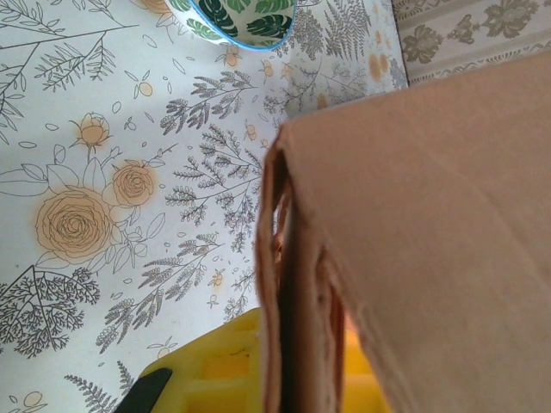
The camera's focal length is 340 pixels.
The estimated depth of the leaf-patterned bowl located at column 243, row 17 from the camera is 26.9 cm.
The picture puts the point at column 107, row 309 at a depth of 20.0 cm.
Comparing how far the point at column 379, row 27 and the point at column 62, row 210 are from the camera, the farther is the point at column 379, row 27.
